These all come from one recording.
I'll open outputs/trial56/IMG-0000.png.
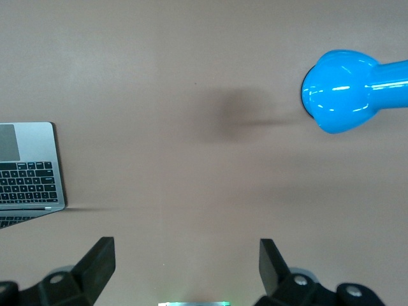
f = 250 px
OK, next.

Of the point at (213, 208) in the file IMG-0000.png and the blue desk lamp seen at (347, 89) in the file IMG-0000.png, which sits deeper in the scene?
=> point at (213, 208) in the file IMG-0000.png
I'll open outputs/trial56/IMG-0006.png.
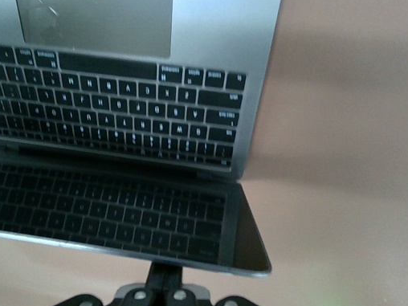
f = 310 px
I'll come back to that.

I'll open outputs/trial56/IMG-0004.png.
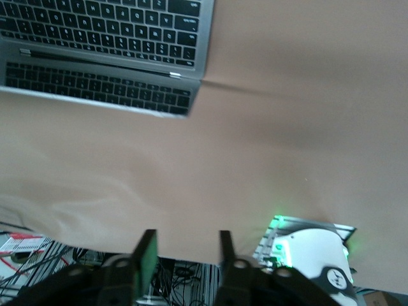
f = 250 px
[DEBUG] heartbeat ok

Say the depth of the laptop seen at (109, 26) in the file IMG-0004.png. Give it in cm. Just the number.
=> 32.4
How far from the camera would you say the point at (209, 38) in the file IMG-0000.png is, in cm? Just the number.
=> 52.9
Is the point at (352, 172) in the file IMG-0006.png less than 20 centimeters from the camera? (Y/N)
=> N
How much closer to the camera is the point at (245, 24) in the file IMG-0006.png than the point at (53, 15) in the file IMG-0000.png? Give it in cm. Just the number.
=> 25.5
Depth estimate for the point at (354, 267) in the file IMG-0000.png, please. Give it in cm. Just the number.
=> 66.1
